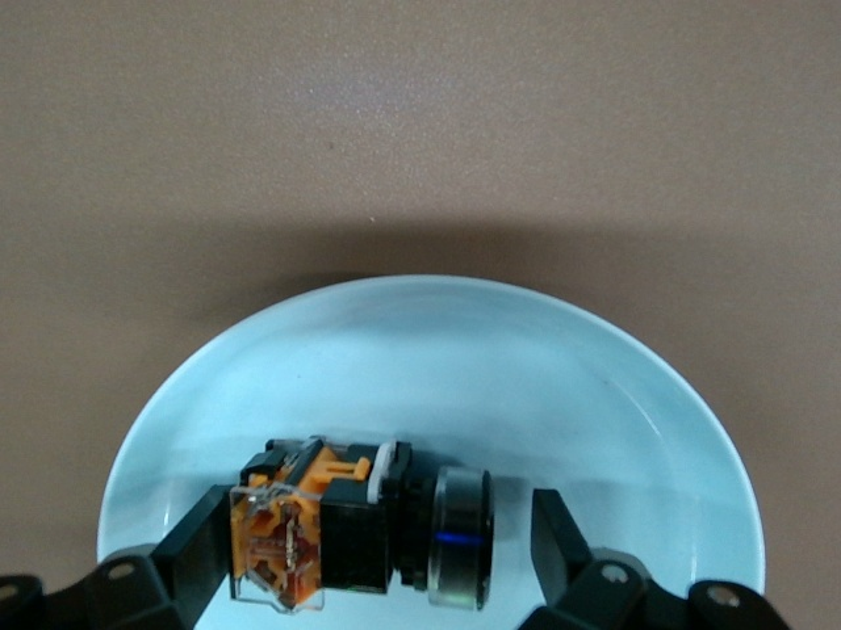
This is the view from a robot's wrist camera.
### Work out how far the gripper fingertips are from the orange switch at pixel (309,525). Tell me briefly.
The orange switch at pixel (309,525) is located 43 mm from the end effector's fingertips.

